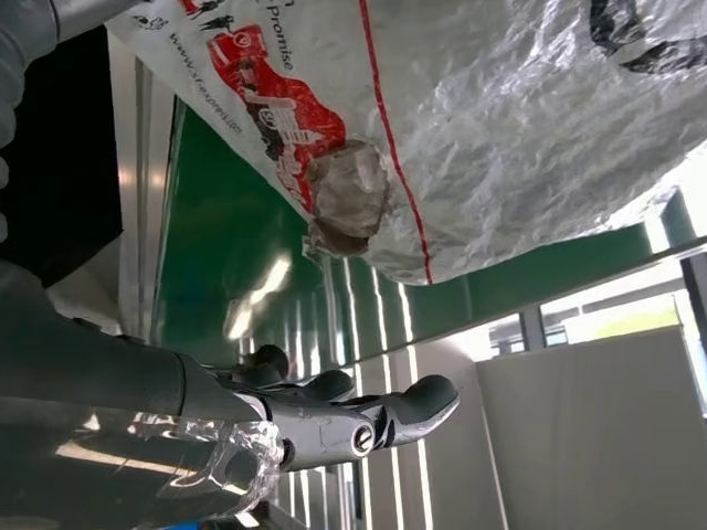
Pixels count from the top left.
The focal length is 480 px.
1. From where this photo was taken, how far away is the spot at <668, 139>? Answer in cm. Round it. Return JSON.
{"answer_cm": 29}
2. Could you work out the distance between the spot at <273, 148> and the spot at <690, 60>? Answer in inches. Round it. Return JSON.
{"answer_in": 9}
